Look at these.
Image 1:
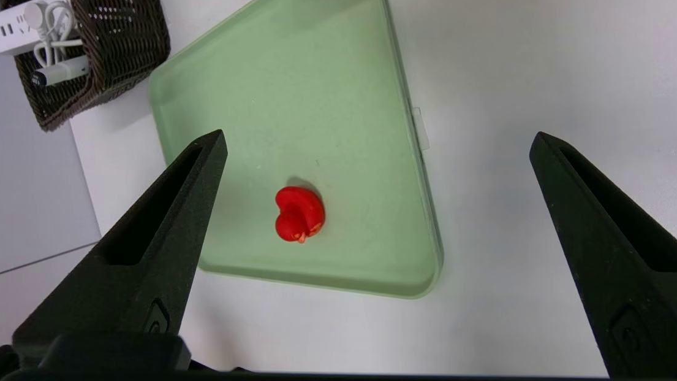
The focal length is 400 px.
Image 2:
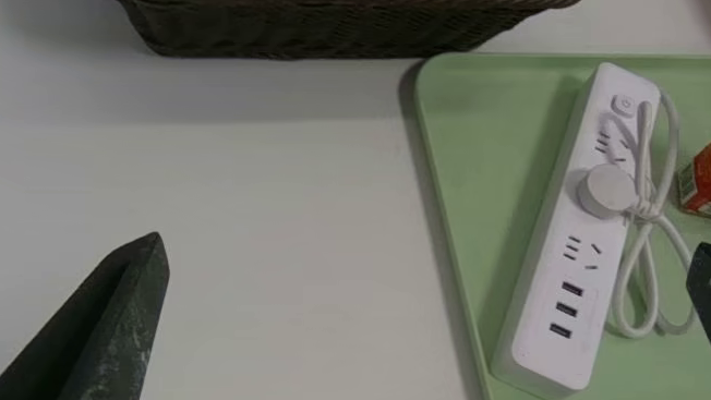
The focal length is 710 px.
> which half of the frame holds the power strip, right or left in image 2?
right
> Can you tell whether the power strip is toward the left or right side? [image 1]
left
